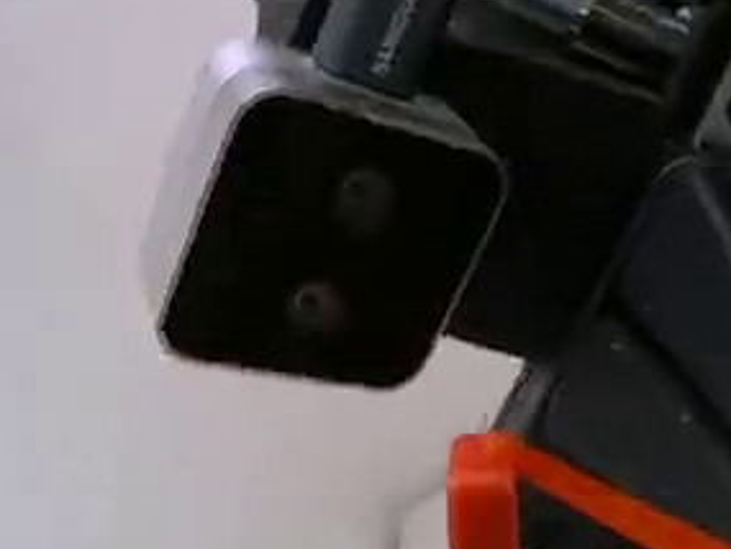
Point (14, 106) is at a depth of 932mm.
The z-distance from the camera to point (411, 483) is 1044mm.
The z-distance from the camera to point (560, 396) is 144mm.
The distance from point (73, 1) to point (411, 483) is 560mm.
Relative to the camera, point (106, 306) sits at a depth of 900mm.
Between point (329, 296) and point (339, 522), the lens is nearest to point (329, 296).
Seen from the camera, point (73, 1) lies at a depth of 894mm.
